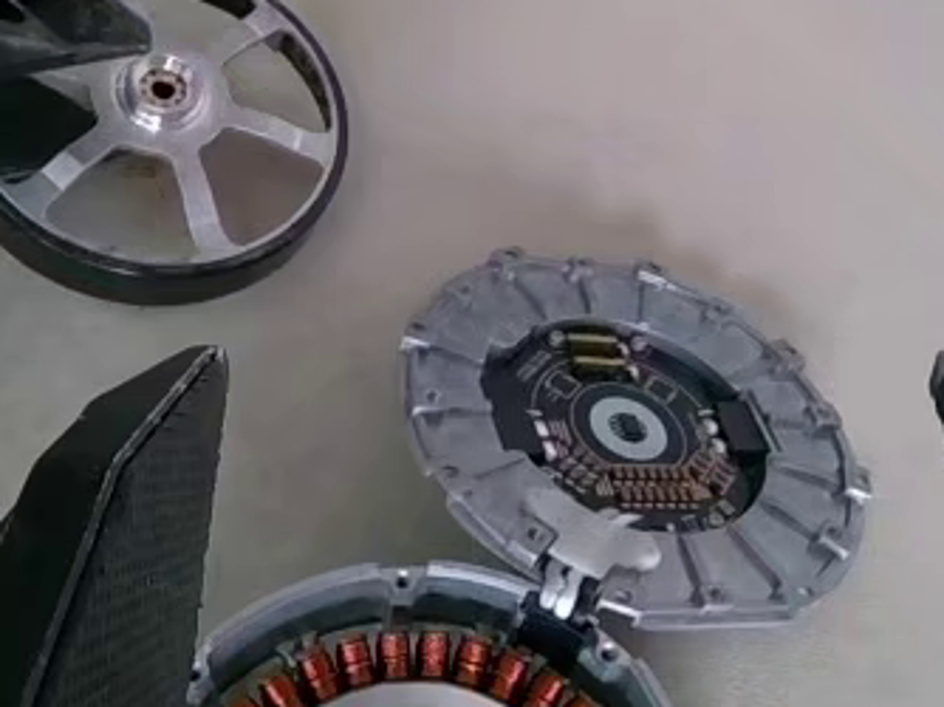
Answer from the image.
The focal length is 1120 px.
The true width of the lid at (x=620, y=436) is 88 millimeters.
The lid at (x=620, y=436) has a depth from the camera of 207 millimeters.
